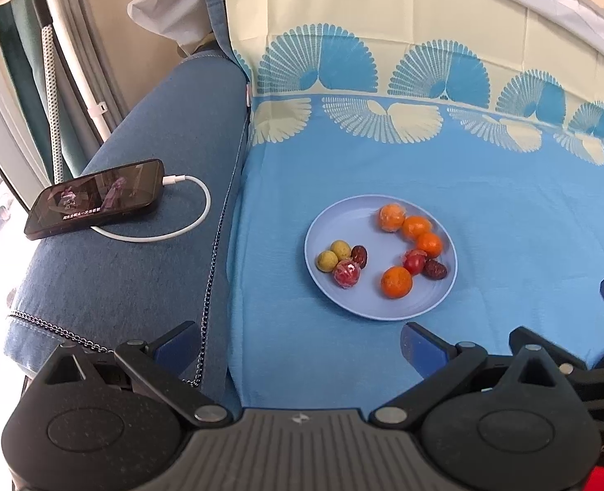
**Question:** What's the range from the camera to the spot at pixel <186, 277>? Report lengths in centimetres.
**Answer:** 28 centimetres

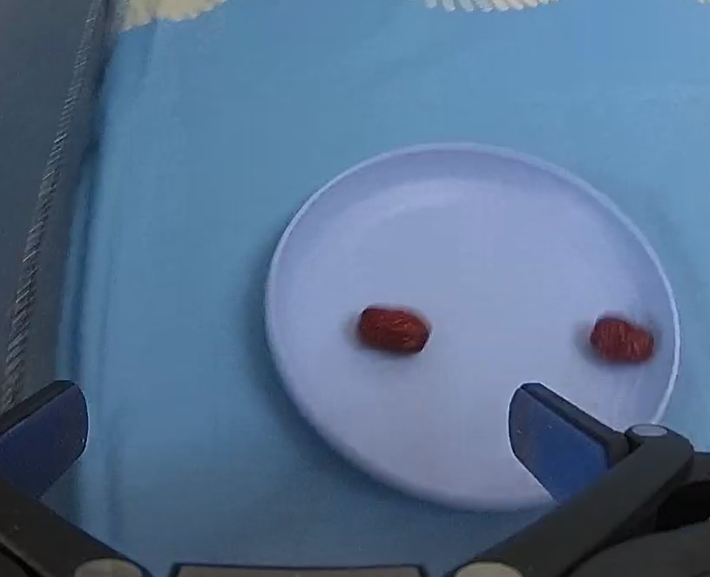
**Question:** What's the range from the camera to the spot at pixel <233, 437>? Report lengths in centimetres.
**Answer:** 27 centimetres

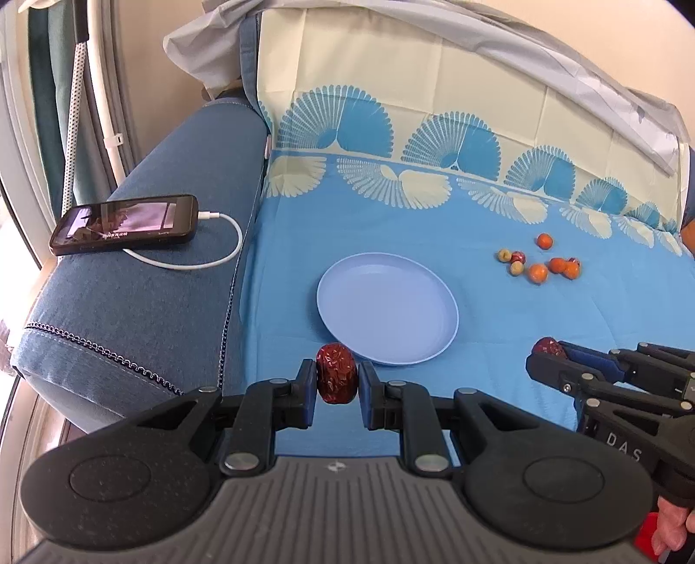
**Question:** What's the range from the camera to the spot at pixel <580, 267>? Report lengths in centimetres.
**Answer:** 55 centimetres

